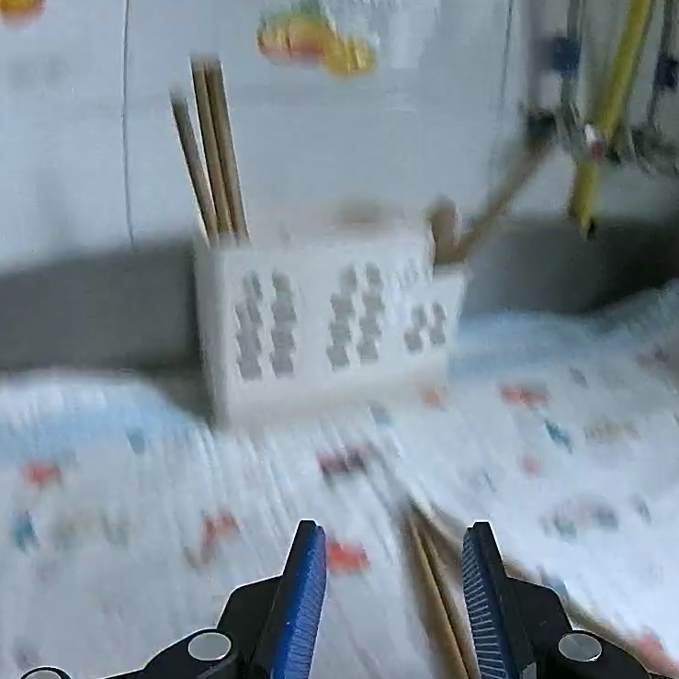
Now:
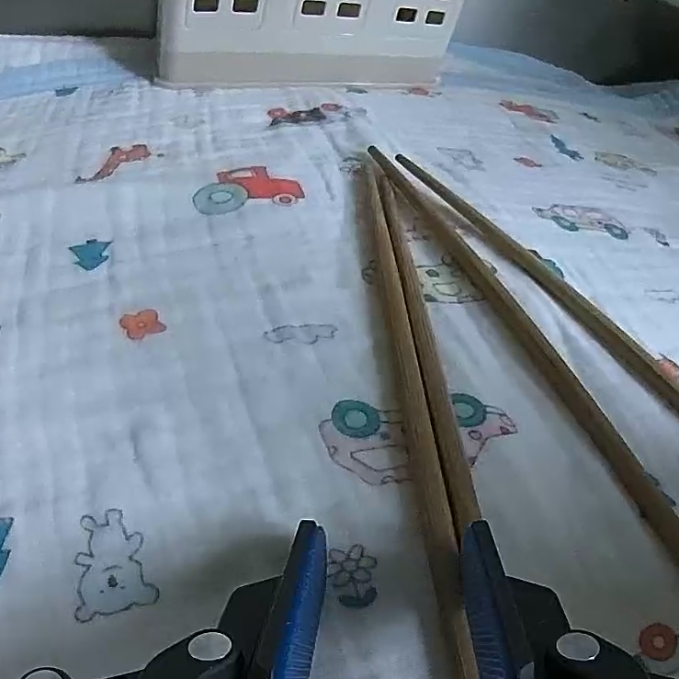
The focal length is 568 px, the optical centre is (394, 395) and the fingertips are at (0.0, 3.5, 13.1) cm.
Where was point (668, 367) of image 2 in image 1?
[648, 641]
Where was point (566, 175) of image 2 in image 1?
[562, 470]
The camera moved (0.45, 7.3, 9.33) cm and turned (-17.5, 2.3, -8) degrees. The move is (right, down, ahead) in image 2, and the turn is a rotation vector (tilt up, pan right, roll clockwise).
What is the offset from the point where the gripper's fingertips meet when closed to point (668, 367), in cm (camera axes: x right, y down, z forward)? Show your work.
In image 1: (648, 641)
Lens distortion: too large to triangulate
Estimated depth ~ 20.1 cm
Right of the camera ~ 10.6 cm
Down from the camera ~ -1.1 cm
From the fingertips = (right, down, depth) - fingertips = (10.6, -1.1, 20.1) - (0.0, 3.5, 13.1) = (10.6, -4.6, 7.0) cm
If I closed now, would that point be between the fingertips? no
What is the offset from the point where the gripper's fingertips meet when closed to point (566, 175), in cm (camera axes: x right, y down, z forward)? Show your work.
In image 1: (562, 470)
Lens distortion: too large to triangulate
Estimated depth ~ 29.4 cm
Right of the camera ~ 9.7 cm
Down from the camera ~ -12.4 cm
From the fingertips = (right, down, depth) - fingertips = (9.7, -12.4, 29.4) - (0.0, 3.5, 13.1) = (9.7, -15.9, 16.3) cm
If I closed now, would that point be between the fingertips? no
